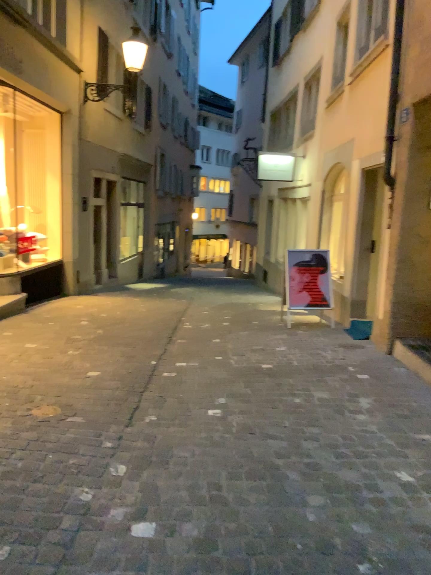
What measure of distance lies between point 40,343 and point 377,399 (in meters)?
3.32

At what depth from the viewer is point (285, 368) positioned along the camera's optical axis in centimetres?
452

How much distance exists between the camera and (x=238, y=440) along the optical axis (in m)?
2.98

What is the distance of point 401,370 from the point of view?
443 centimetres

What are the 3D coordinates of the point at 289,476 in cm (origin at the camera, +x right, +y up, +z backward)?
(40, -105, -256)

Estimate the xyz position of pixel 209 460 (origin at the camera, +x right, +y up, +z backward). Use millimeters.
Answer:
(-33, -1018, -2703)

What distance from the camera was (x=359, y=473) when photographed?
8.54ft

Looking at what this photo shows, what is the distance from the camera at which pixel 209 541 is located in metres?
2.00

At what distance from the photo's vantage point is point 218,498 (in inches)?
91.3

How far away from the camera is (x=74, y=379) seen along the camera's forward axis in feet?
12.9

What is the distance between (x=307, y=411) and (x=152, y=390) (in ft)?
4.03

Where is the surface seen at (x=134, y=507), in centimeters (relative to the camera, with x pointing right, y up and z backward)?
(-37, -106, -223)

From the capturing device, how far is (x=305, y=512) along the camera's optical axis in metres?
2.24

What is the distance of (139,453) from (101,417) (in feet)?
1.89

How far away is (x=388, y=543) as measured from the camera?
203 centimetres

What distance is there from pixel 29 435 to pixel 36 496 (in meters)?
0.66
